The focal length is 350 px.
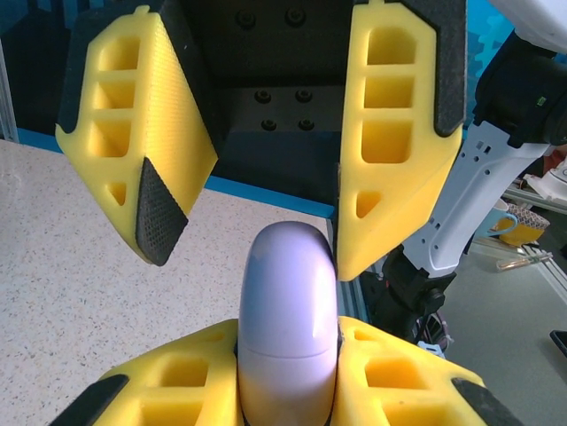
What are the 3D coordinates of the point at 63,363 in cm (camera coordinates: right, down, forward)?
(-24.3, 16.7, 37.7)

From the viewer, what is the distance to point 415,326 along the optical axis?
1.773 feet

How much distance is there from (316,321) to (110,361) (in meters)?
0.416

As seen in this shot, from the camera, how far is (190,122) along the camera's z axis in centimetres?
10.9

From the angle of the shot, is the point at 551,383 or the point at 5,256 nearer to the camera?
the point at 5,256

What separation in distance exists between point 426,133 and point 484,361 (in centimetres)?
61.7

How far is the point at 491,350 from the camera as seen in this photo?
0.575 metres

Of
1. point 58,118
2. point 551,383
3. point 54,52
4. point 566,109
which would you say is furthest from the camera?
point 54,52

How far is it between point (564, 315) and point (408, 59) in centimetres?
87.2

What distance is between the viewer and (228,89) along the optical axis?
131mm

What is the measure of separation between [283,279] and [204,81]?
0.281 feet

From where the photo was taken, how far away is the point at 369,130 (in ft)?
0.255

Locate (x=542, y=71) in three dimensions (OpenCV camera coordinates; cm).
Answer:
(23.6, -12.8, 31.1)

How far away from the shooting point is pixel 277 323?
0.062m

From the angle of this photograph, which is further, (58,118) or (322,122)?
(322,122)

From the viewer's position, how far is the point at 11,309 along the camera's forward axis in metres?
0.407

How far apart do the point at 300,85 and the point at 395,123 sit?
60 mm

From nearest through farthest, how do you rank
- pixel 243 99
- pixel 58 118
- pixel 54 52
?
pixel 58 118 → pixel 243 99 → pixel 54 52

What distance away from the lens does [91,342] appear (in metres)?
0.404

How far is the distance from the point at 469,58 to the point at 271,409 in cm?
72.1

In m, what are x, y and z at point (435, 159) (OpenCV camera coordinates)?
(0.032, -0.011, 0.072)

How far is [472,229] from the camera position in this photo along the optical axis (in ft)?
1.366

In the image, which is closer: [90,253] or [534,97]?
[534,97]
